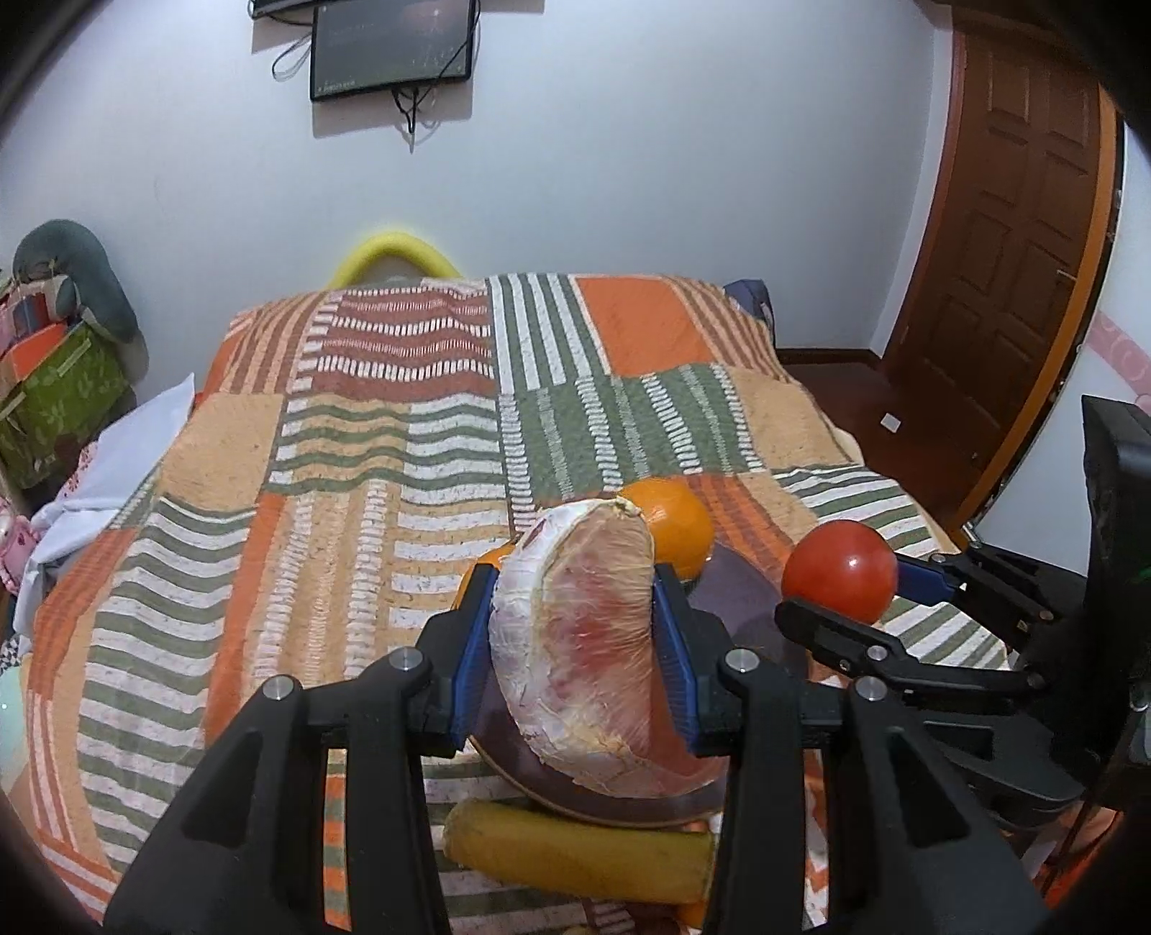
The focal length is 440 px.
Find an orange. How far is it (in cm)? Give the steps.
Position in the image: (677, 517)
Edges: (650, 478), (701, 573)
Span in the image = sqrt((701 - 650)**2 + (573 - 478)**2) = 108 px
Real span ~ 6.0 cm
Distance from the camera = focal length * real span / span in the image = 440 * 6.0 / 108 = 24.4 cm
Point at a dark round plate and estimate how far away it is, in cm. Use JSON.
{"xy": [729, 589], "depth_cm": 24.8}
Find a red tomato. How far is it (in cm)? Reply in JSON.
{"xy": [845, 569], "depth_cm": 13.5}
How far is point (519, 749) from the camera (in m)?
0.161
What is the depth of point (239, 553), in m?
0.223
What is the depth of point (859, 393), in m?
1.625
